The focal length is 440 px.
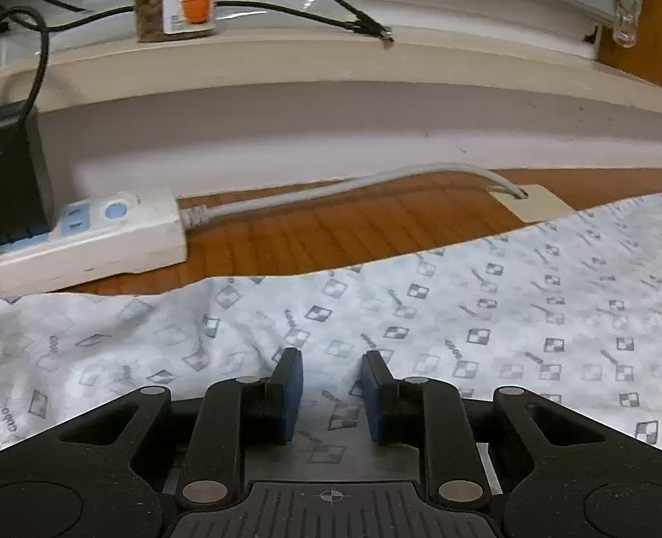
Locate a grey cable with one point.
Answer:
[326,191]

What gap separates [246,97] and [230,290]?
0.14 meters

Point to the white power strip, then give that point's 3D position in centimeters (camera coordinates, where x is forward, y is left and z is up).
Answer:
[90, 250], at (19.7, 12.2, 0.9)

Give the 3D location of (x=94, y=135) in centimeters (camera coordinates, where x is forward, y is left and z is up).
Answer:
(24.1, 15.2, 8.5)

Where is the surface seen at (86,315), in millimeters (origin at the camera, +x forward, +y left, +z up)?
(168, 107, -21)

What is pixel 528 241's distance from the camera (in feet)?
0.83

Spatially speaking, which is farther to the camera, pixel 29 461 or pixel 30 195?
pixel 30 195

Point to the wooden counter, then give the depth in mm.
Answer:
[323, 233], 264 mm

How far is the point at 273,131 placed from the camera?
0.942 feet

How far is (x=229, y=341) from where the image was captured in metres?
0.17

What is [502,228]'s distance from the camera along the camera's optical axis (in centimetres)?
28.5

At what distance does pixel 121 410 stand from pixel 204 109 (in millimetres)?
223

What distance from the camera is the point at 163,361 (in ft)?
0.49

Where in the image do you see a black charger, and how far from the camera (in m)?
[9, 180], 0.165 m

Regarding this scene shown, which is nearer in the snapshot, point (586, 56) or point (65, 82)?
point (65, 82)

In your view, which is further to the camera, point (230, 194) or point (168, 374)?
point (230, 194)

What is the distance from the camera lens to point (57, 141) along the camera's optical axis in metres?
0.23

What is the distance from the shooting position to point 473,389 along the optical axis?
154mm

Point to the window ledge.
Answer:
(381, 64)

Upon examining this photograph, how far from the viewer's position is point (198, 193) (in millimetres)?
290

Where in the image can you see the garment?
[498,326]

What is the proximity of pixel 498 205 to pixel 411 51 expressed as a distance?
13.6cm

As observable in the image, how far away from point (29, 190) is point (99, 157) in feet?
0.27
